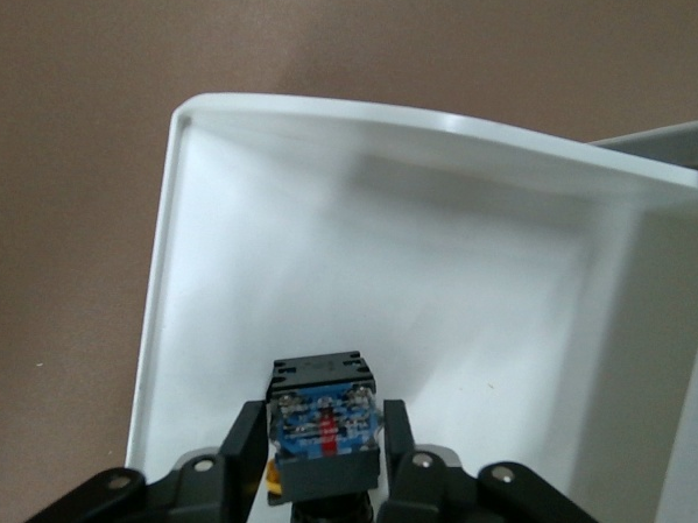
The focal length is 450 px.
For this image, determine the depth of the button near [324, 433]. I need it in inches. Looks like 5 inches.
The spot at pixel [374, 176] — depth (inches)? Somewhere near 7 inches.
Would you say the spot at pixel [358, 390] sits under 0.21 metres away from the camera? Yep
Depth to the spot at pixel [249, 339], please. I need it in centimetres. It's roughly 18 centimetres from the lens.
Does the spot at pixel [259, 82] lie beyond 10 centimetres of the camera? Yep
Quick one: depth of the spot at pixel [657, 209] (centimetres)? Depth: 16 centimetres.
